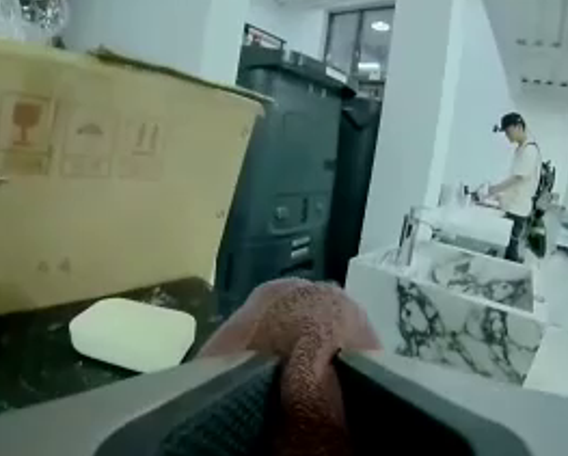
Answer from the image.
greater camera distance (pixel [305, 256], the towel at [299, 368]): pixel [305, 256]
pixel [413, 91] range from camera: 112 cm
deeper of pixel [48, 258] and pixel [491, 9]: pixel [491, 9]
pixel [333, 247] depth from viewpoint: 152 cm
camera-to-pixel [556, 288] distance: 293 cm
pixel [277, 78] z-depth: 89 cm
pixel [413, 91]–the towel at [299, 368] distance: 126 cm
